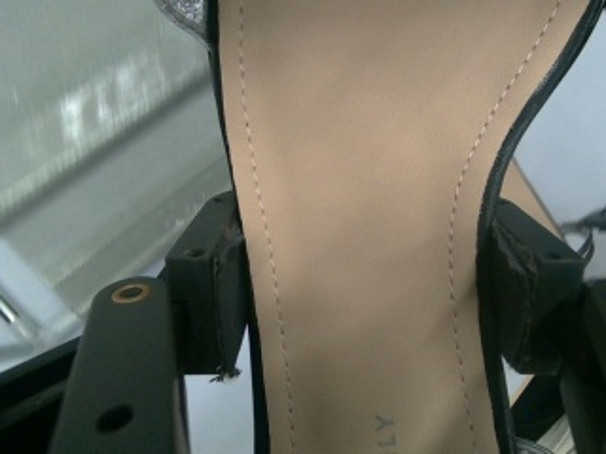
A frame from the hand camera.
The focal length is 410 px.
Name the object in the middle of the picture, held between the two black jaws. A shoe with a tan insole
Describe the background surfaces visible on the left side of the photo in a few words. Pale grey, slightly shiny surfaces
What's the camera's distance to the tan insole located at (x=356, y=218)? approx. 0.085 metres
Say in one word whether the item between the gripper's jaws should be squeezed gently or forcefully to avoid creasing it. Gently
